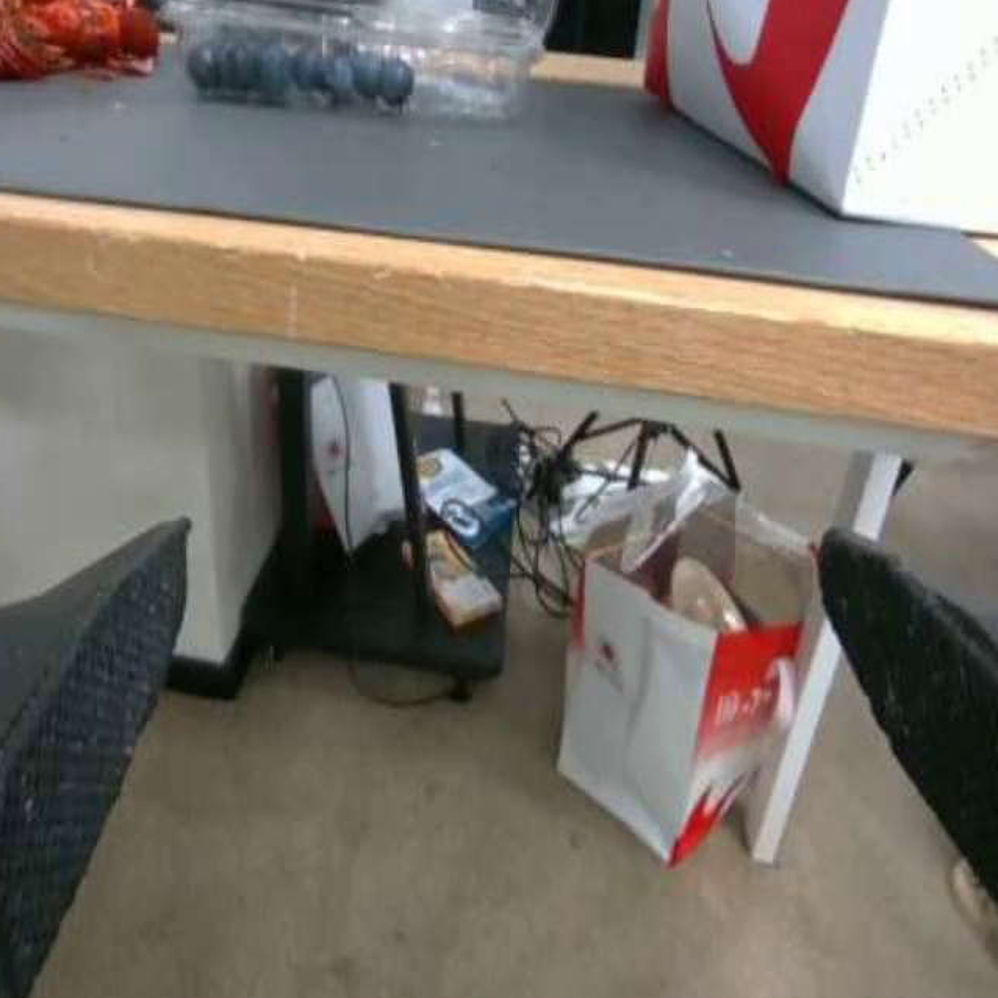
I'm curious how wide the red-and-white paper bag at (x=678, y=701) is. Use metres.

0.289 m.

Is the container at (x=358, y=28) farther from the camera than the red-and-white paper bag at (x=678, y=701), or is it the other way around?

The red-and-white paper bag.

